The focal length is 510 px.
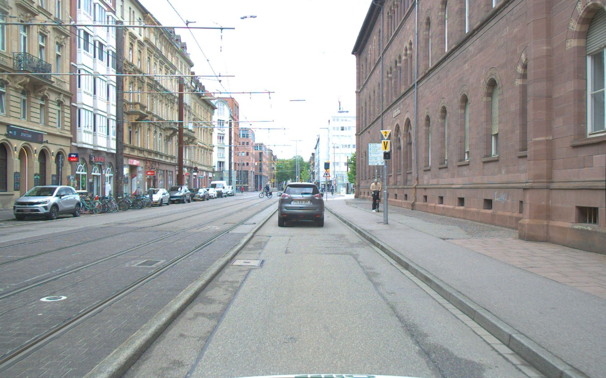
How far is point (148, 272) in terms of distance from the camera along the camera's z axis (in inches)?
334

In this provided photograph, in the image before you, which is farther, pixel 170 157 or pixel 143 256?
pixel 170 157

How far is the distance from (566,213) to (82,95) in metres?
34.6

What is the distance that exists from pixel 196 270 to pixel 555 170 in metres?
9.28

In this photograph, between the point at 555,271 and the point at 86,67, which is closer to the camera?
the point at 555,271

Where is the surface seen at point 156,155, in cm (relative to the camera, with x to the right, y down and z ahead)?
(-1712, -333, 5769)

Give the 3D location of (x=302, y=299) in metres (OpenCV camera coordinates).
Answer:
(-0.07, 1.49, 7.03)

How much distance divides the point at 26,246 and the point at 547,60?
45.3ft

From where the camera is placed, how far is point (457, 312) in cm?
636

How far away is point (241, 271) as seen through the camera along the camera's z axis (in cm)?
946

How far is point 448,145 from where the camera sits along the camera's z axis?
78.9 feet

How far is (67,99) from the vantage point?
3592cm

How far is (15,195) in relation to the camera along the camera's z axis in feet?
95.9

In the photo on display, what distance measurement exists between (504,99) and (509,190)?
3052mm

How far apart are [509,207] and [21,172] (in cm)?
2797

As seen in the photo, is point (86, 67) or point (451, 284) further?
point (86, 67)

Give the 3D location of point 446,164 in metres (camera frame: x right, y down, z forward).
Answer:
(6.60, -0.96, 24.24)

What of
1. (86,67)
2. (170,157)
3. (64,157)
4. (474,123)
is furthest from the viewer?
(170,157)

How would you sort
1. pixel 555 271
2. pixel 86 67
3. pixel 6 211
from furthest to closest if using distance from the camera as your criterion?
pixel 86 67 → pixel 6 211 → pixel 555 271

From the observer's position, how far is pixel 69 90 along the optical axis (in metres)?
36.4

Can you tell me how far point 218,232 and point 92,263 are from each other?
6.91 meters

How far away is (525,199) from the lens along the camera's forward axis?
13.4 meters

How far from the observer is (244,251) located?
12.1 meters
